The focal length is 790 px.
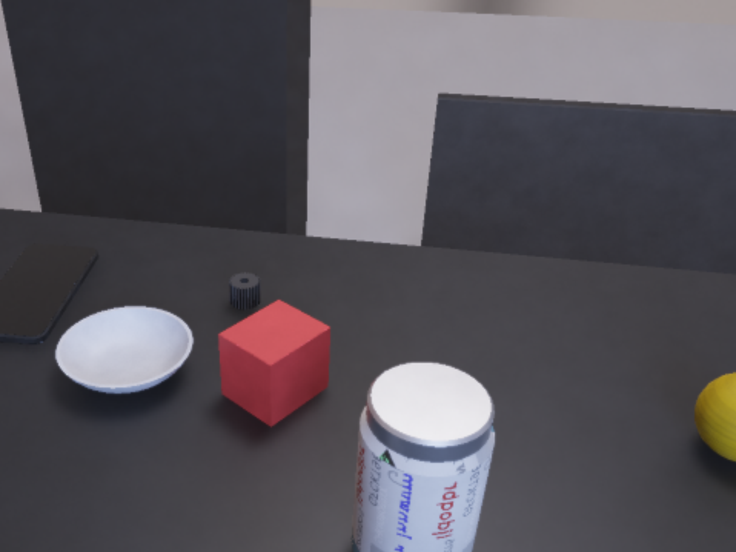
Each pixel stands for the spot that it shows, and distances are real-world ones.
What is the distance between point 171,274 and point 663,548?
1.510ft

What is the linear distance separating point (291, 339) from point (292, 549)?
14.9 cm

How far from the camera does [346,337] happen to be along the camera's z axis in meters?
0.655

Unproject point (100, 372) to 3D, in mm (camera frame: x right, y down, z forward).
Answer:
(-207, 75, 588)

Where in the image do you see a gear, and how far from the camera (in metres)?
[245, 291], 0.671 metres

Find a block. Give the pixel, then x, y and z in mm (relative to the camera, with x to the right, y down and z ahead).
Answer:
[274, 362], at (-64, 59, 530)

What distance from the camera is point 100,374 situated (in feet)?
1.925

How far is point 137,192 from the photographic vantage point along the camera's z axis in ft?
6.020

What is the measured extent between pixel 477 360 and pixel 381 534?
241 mm

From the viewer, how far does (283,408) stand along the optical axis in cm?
56.0

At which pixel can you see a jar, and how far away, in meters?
[421, 475], 0.392 meters

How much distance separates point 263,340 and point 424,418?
0.606ft

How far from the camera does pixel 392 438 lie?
391 millimetres

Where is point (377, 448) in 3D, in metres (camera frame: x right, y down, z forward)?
(0.005, 0.089, 0.402)

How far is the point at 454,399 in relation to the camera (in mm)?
413

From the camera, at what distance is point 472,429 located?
39.4cm

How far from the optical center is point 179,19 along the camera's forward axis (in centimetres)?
161.5
